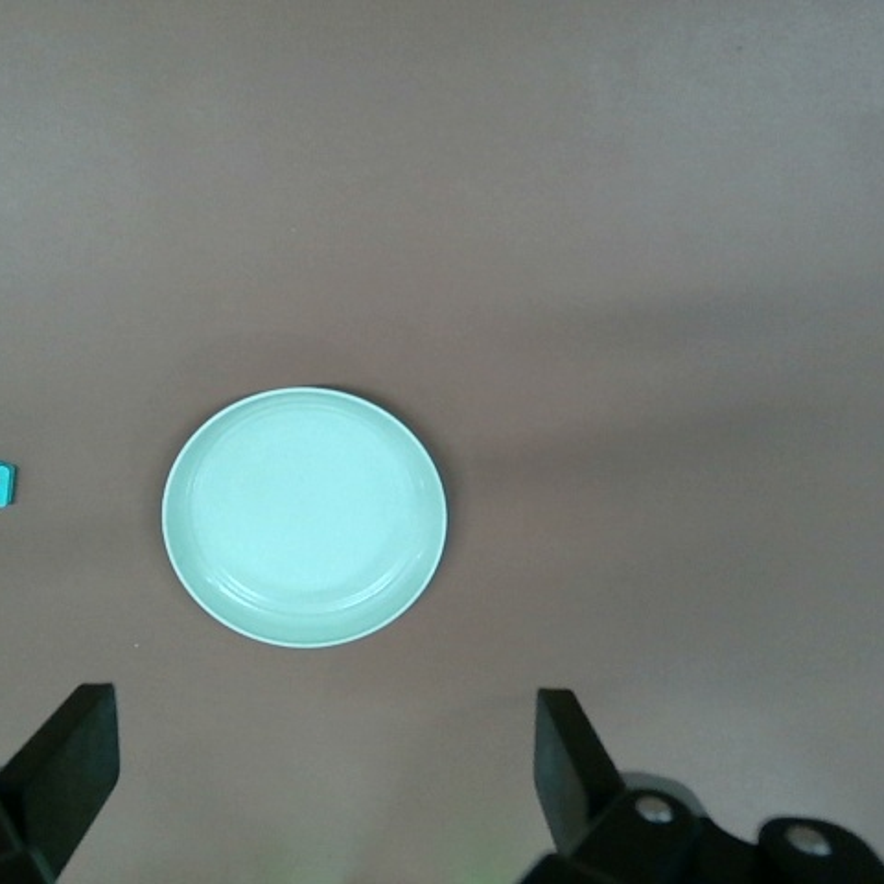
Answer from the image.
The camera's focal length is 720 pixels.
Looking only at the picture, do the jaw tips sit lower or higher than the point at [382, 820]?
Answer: Higher.
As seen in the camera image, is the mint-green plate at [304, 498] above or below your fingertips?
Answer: Above.
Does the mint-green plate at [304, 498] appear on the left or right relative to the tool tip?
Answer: Left.
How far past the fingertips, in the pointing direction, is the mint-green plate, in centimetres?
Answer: 35.3 centimeters.
